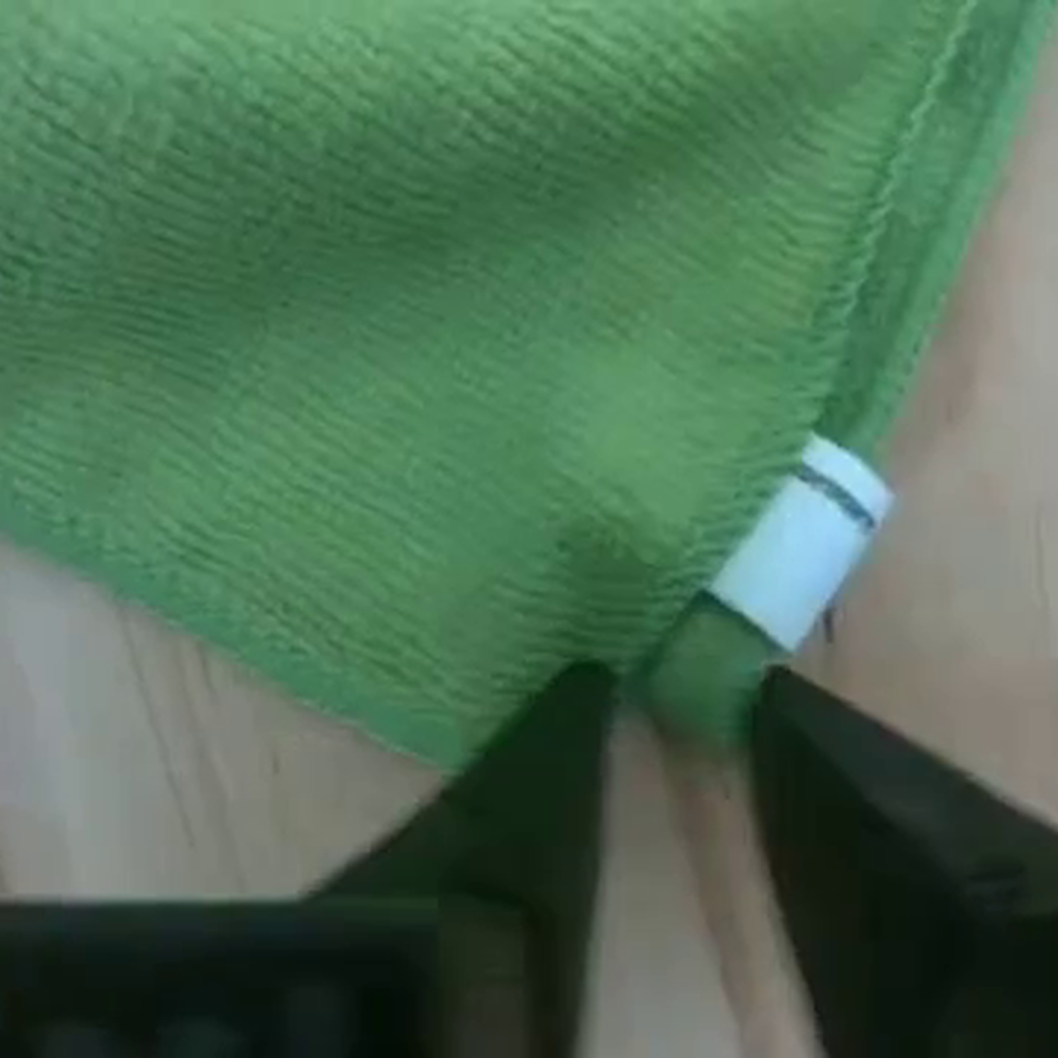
- Please tell me how long the small white label located at (777,583) is. Tell me briefly.
- About 2.1 cm.
- How wide do my fingers need to spread to hold the small white label located at (777,583)? Answer in a sentence.
- I'd put it at 1.2 cm.
- What distance is there between the green towel located at (354,307) and the small white label located at (777,583)? Tell me briefly.
- Estimated: 5.6 cm.
